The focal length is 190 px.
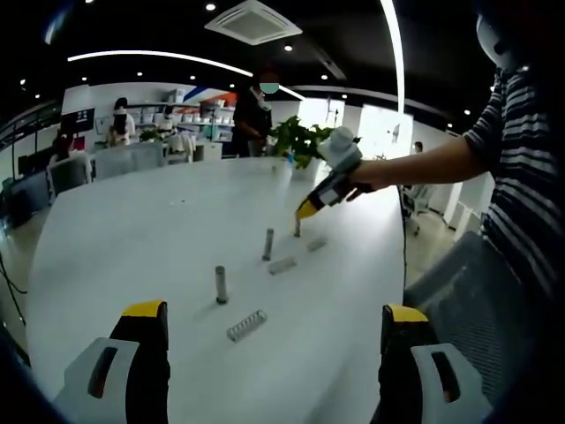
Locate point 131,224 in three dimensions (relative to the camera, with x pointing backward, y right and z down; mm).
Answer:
(-339, -348, 12)

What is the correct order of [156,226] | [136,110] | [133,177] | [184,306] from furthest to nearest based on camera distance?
[136,110] → [133,177] → [156,226] → [184,306]

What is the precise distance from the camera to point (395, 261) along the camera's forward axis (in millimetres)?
357

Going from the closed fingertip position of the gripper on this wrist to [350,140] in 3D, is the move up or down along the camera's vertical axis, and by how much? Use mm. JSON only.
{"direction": "up", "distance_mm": 199}

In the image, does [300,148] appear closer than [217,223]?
No

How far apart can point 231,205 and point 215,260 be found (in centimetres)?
24.8

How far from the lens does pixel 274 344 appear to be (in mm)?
177

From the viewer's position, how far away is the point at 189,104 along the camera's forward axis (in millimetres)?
3878

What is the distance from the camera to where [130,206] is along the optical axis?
1.380 ft

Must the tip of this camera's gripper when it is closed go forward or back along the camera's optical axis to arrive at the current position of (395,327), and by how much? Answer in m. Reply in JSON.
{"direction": "back", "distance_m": 0.045}

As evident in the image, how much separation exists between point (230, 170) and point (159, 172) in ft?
1.279

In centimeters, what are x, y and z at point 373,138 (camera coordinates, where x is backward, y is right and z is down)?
(-423.3, 250.5, -218.1)

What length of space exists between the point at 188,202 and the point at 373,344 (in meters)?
0.542

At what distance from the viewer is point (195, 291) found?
0.228 meters

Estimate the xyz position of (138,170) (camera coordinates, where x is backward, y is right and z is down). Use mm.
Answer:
(-803, -798, -273)

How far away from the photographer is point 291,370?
14.8cm

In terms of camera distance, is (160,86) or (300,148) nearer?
(300,148)

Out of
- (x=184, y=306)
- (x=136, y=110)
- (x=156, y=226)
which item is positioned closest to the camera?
(x=184, y=306)

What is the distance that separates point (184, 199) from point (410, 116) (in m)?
5.529

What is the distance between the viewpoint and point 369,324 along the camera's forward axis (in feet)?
0.683

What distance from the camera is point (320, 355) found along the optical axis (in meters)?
0.167

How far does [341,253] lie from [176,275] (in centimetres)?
31.2

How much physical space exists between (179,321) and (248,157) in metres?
1.477

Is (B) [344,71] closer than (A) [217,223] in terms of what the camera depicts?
No

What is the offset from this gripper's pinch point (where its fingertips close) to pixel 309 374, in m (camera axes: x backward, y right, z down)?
(-0.029, 0.027, 0.103)

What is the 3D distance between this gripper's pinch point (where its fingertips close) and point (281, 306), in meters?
0.130

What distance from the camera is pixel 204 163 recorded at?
106.1cm
